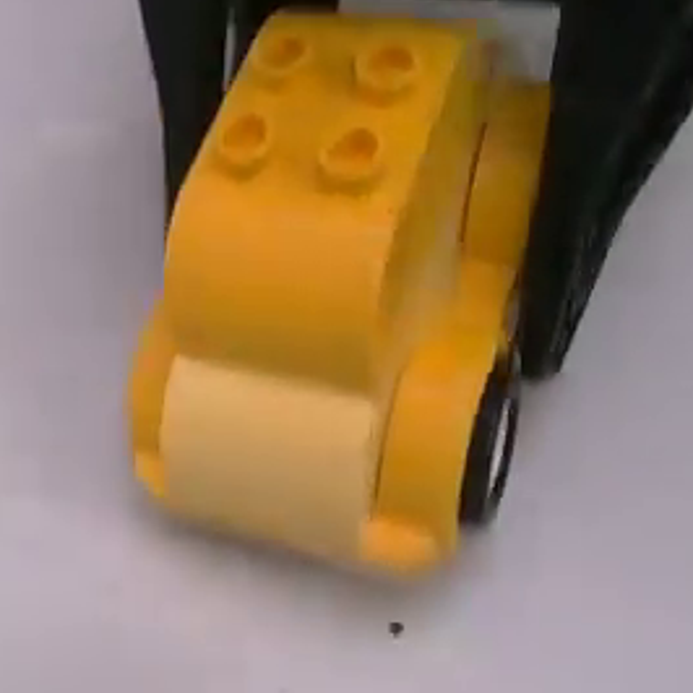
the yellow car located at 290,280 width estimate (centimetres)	5.5
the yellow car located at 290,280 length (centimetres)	8.1
